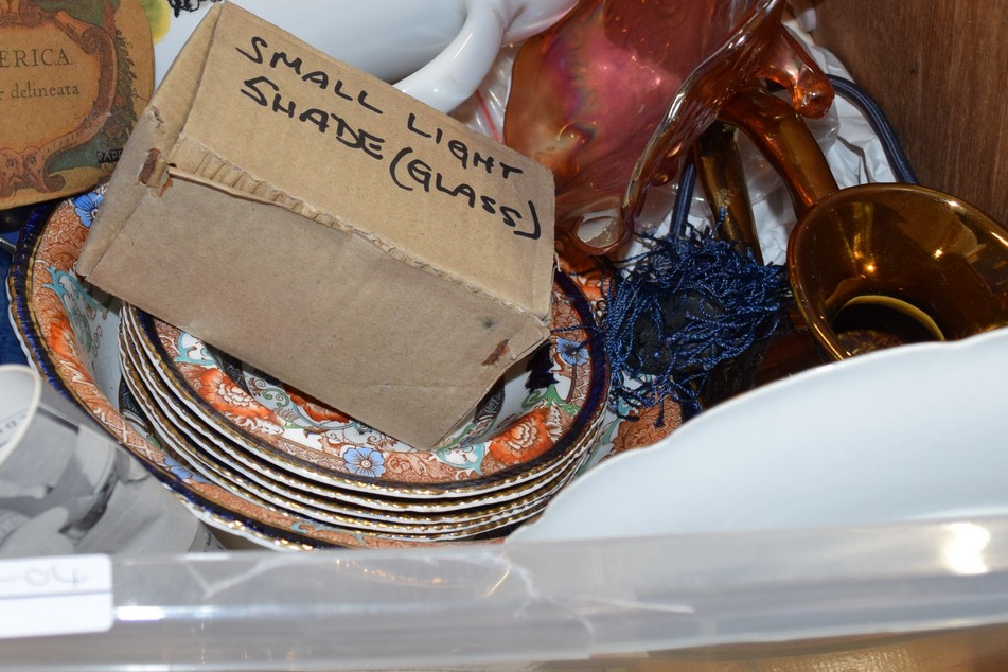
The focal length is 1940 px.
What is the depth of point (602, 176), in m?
0.661
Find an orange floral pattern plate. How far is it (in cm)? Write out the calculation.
Pixel: (101, 388)
Endpoints: (15, 270), (423, 544)
Apparent size = sqrt((423 - 15)**2 + (544 - 270)**2) = 491 px
Actual size ~ 15.6 cm
Distance = focal length * actual size / apparent size = 1940 * 15.6 / 491 = 61.6 cm
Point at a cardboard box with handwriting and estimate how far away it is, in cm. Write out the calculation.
Pixel: (330, 229)
Endpoints: (134, 129), (537, 342)
Apparent size = sqrt((537 - 134)**2 + (342 - 129)**2) = 456 px
Actual size ~ 13.5 cm
Distance = focal length * actual size / apparent size = 1940 * 13.5 / 456 = 57.4 cm
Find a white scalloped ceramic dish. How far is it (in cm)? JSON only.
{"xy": [945, 438], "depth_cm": 50.6}
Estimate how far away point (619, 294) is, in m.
0.670
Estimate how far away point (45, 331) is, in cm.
60.6
